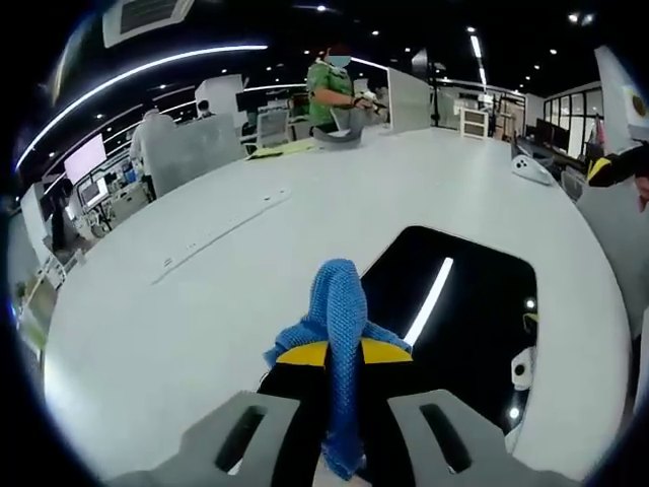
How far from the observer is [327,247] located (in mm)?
227

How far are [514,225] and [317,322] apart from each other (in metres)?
0.291

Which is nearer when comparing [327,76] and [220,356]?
[220,356]

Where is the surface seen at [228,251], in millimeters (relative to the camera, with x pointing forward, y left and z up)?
(241, 133, -4)

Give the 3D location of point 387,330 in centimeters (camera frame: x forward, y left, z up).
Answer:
(13.4, -3.4, -5.5)

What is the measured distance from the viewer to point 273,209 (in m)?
0.322

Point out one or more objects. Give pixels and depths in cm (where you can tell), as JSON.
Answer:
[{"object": "blue cleaning cloth", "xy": [339, 341], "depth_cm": 10.1}, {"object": "white counter", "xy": [202, 294], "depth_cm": 18.3}, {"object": "mirror", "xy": [471, 314]}]

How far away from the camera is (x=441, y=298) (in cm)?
14.9

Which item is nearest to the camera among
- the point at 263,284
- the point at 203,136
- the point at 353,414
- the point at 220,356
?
the point at 353,414

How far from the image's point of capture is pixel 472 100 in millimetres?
3968

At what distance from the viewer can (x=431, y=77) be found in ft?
4.455

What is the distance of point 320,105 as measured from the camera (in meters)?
1.266

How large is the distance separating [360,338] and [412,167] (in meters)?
0.430

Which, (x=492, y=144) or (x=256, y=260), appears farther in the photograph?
(x=492, y=144)

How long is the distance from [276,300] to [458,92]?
6.849 meters

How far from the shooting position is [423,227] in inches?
9.07

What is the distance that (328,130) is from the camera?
133.5 cm

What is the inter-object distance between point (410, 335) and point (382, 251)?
0.093 m
